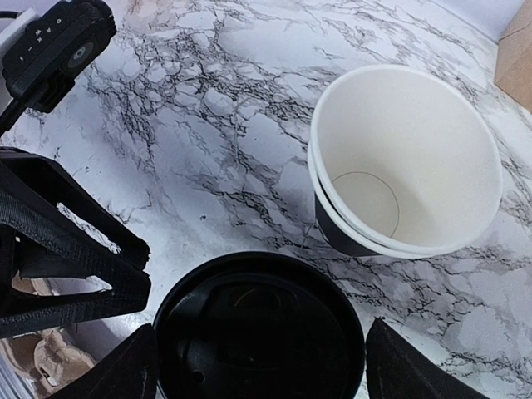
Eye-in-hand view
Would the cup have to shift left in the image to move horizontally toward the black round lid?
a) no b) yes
b
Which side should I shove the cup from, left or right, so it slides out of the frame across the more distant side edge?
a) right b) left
a
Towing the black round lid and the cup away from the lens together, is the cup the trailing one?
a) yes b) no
b
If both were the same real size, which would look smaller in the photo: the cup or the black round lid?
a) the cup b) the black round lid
a
